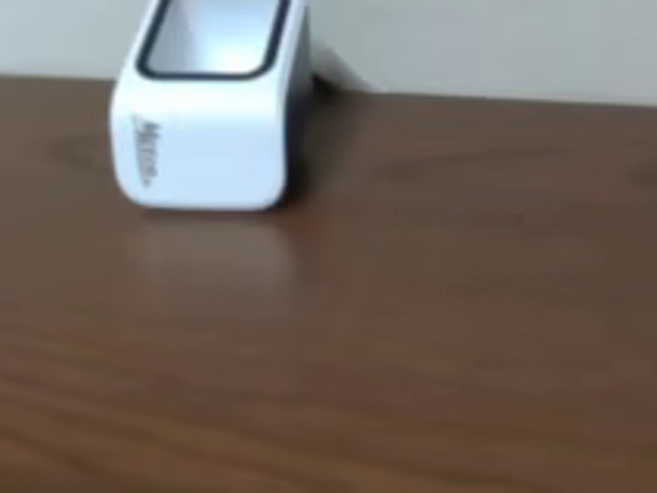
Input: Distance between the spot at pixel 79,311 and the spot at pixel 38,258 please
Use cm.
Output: ~5.5 cm
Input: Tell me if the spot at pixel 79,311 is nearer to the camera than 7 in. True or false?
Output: false
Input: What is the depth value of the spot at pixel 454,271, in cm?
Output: ~44.6 cm
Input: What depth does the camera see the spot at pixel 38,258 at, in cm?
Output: ~48.1 cm
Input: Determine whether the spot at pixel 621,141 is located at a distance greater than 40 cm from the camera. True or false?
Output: true
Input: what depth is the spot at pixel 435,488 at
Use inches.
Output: ~13.2 in
